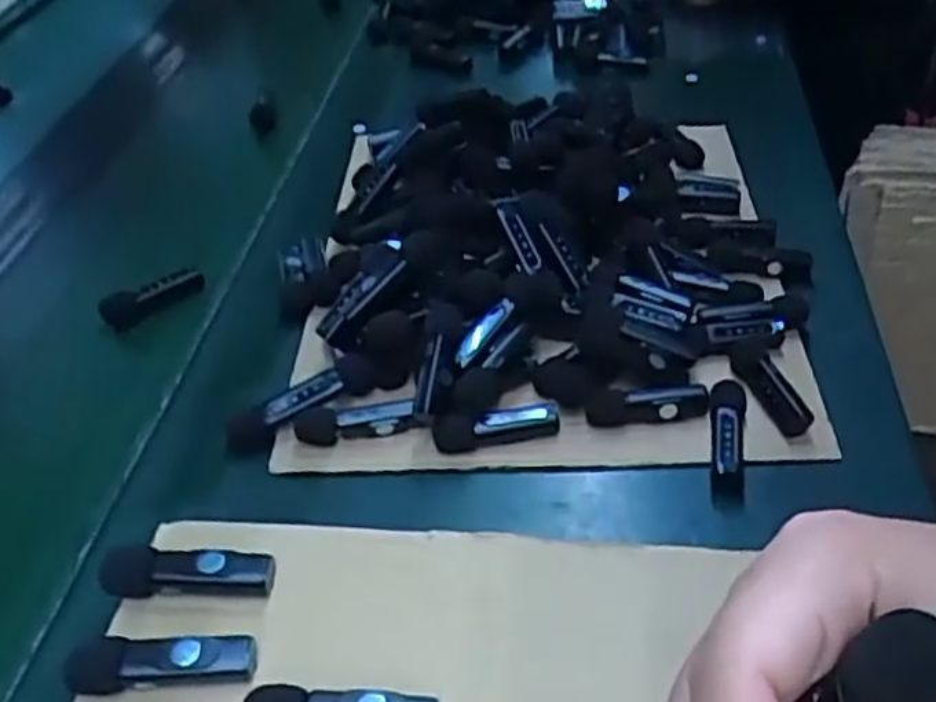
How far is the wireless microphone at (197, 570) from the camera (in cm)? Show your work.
Edge pixels: (100, 571), (274, 570)
Physical size across the line of sight: about 6.8 cm
Size in pixels = sqrt((274 - 100)^2 + (571 - 570)^2) = 174 px
Focal length: about 910 px
Distance from the camera = focal length * physical size / size in pixels = 910 * 6.8 / 174 = 35.6 cm
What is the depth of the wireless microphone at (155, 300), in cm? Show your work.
Edge pixels: (104, 322), (198, 271)
Physical size across the line of sight: about 6.9 cm
Size in pixels = sqrt((198 - 104)^2 + (322 - 271)^2) = 107 px
Distance from the camera = focal length * physical size / size in pixels = 910 * 6.9 / 107 = 58.7 cm
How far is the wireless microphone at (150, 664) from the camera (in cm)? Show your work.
Edge pixels: (65, 666), (256, 663)
Physical size across the line of sight: about 6.9 cm
Size in pixels = sqrt((256 - 65)^2 + (666 - 663)^2) = 191 px
Distance from the camera = focal length * physical size / size in pixels = 910 * 6.9 / 191 = 32.9 cm
